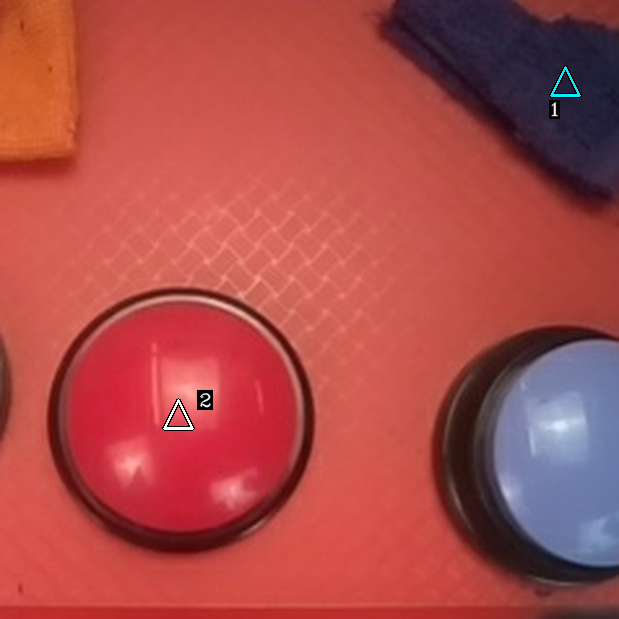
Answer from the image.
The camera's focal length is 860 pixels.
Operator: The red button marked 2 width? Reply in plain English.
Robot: The real-world width of the red button marked 2 is close to 8.0 cm.
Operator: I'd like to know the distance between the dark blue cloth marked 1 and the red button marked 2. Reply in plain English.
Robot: A straight line from the dark blue cloth marked 1 to the red button marked 2 would be 17.2 cm long.
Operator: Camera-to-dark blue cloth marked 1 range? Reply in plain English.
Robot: In this image, the depth of the dark blue cloth marked 1 is roughly 27.9 cm.
